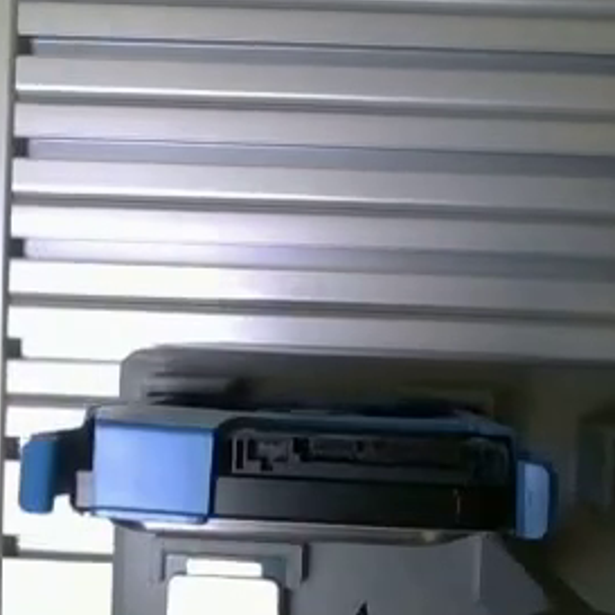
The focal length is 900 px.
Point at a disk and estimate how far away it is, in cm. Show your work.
Pixel: (284, 471)
Edges: (22, 460), (519, 476)
Size in the image = √((519 - 22)² + (476 - 460)²) = 497 px
Real size ≈ 10.9 cm
Distance = focal length · real size / size in the image = 900 · 10.9 / 497 = 19.7 cm
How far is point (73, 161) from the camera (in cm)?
34.9
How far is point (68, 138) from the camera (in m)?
0.350
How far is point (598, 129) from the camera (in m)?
0.343
